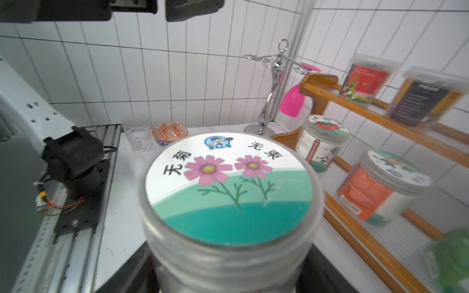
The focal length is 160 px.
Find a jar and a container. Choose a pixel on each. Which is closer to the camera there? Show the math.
Jar: at (323, 137), depth ≈ 30.0 cm
Container: at (232, 195), depth ≈ 6.3 cm
Depths: 6.3 < 30.0
Answer: container
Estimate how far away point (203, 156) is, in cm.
8.5
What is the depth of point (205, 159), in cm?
8.3
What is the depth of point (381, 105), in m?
0.281
